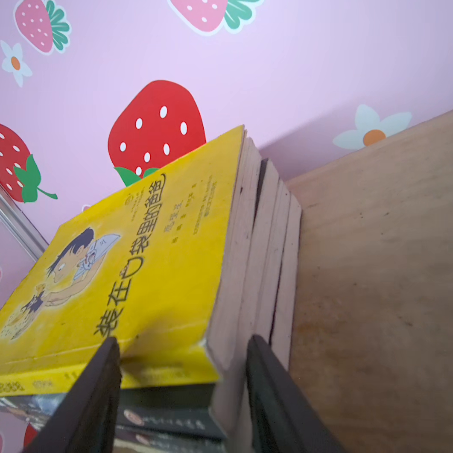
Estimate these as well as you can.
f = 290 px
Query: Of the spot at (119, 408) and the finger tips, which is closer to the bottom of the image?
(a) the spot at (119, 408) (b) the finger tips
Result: a
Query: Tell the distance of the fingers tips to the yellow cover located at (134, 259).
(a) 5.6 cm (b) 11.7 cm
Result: a
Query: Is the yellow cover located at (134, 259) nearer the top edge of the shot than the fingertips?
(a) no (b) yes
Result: b
